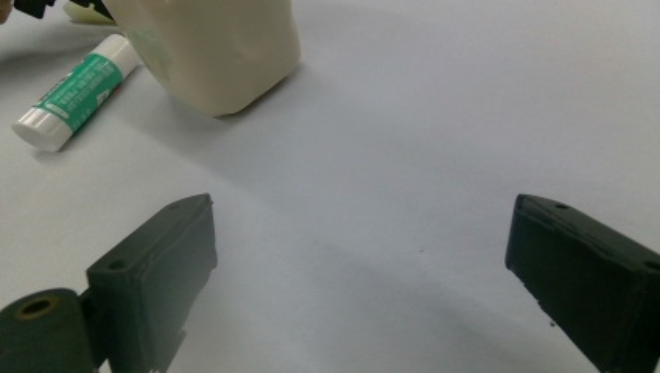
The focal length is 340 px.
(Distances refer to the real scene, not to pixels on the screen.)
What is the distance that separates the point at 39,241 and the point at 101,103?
106 millimetres

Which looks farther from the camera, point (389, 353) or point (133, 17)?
point (133, 17)

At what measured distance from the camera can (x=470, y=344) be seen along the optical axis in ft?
0.383

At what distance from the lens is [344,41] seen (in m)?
0.243

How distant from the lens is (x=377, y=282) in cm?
13.4

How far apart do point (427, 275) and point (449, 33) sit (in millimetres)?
178

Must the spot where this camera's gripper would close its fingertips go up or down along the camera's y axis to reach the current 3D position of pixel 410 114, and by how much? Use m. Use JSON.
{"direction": "up", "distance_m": 0.047}

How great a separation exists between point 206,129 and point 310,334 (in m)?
0.137

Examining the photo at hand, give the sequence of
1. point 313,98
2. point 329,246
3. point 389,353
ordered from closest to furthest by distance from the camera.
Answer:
point 389,353 → point 329,246 → point 313,98

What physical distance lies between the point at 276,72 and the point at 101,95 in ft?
0.407

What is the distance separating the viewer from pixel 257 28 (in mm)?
181

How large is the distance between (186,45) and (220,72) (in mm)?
21

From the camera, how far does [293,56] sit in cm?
21.2

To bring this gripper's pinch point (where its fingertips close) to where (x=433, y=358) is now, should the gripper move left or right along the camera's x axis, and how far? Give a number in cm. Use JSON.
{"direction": "right", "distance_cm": 2.7}

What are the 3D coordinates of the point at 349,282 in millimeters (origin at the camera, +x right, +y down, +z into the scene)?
(8, 39, 136)

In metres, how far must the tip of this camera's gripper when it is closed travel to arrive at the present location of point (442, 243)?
0.051

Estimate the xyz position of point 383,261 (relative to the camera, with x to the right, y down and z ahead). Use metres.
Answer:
(0.022, 0.031, 0.139)

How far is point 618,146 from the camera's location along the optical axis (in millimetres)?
158

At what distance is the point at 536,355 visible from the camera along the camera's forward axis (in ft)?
0.367

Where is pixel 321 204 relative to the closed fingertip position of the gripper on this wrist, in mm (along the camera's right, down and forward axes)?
(-13, 2, 48)

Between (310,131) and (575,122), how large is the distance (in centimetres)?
13.7

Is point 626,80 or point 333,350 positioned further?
point 626,80

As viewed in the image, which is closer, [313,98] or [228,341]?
[228,341]

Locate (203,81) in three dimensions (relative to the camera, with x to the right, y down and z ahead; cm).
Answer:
(-6.7, -5.6, 17.9)

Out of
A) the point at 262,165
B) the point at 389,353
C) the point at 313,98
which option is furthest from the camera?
the point at 313,98

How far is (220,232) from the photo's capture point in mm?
159

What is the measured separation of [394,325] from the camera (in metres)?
0.124
